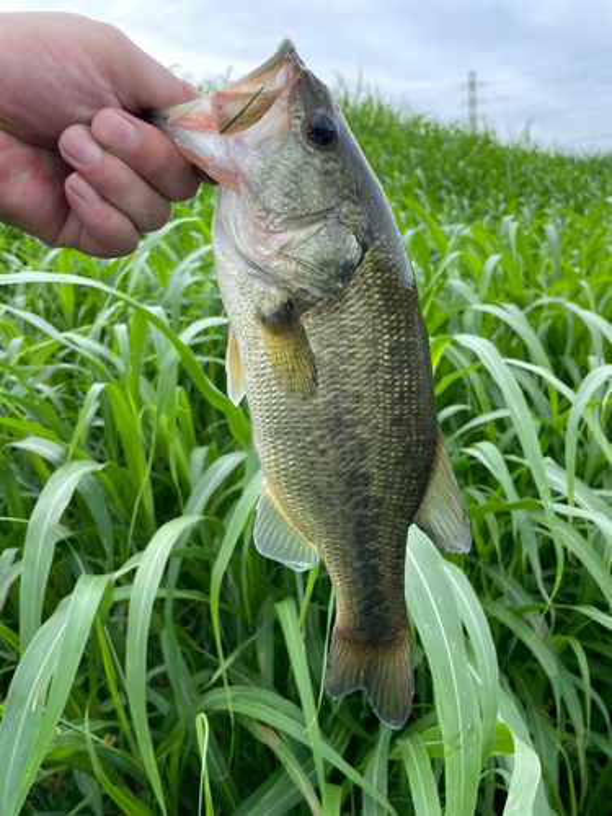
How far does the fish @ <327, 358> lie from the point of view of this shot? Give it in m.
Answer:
0.400 m
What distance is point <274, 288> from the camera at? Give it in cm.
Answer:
41.1 cm
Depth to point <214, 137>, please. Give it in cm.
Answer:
41.8 cm
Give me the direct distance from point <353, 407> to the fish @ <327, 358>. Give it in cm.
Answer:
2.3 cm
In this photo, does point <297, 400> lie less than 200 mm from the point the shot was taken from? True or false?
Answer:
False
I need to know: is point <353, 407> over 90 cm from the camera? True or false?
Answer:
False
